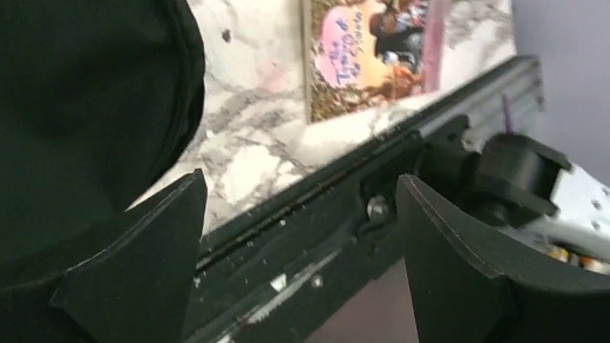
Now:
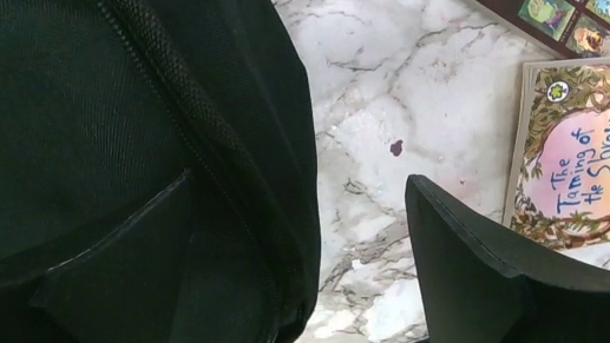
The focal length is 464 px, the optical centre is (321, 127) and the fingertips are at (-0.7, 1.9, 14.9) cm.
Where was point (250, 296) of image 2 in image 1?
[166, 82]
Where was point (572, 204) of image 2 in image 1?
[345, 77]
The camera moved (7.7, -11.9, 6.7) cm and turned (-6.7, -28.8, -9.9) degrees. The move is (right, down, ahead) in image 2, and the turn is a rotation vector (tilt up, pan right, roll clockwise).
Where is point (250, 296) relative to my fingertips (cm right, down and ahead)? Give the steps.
Match in image 1: (166, 82)
Lens distortion: small
Corrected for the turn = (166, 82) rotated by (6.7, 28.8, 9.9) degrees = (419, 22)
Parallax in y = 22 − 296 = -274 px
Pixels from centre = 22 − 127 = -105 px
Depth = (focal length × move down − pixels from centre × move ahead) / parallax = (464 × (-11.9) − (-105) × 6.7) / (-274) = (-5521.6 − (-703.5)) / (-274) = -4818.1 / (-274) = 17.6 cm
Right of the camera = (x − centre x) × depth / focal length = (250 − 321) × 17.6 / 464 = -2.7 cm
Down from the camera = (y − centre y) × depth / focal length = (296 − 127) × 17.6 / 464 = 6.4 cm
Offset = (right, down, depth) − fingertips = (-2.7, 6.4, 17.6) − (-0.7, 1.9, 14.9) = (-2.0, 4.5, 2.7) cm
Would the fingertips close on that exact spot? no
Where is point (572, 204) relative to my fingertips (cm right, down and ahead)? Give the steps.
Match in image 1: (345, 77)
Lens distortion: small
Corrected for the turn = (345, 77) rotated by (6.7, 28.8, 9.9) degrees = (627, 35)
Parallax in y = 35 − 204 = -169 px
Pixels from centre = 35 − 127 = -92 px
Depth = (focal length × move down − pixels from centre × move ahead) / parallax = (464 × (-11.9) − (-92) × 6.7) / (-169) = (-5521.6 − (-616.4)) / (-169) = -4905.2 / (-169) = 29.0 cm
Right of the camera ≈ 15.9 cm
Down from the camera ≈ 4.9 cm
Offset = (right, down, depth) − fingertips = (15.9, 4.9, 29.0) − (-0.7, 1.9, 14.9) = (16.6, 3.0, 14.1) cm
Would the fingertips close on that exact spot? no
